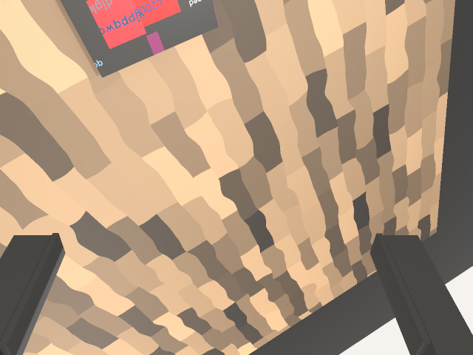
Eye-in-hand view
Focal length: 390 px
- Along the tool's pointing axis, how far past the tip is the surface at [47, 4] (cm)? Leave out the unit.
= 30.4
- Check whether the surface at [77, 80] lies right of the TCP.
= no
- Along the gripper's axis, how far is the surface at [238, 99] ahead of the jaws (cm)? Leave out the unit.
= 38.9
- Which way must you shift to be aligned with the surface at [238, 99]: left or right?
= right
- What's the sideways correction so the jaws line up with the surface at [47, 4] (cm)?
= left 16.2
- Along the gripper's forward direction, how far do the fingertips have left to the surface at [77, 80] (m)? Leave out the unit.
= 0.312
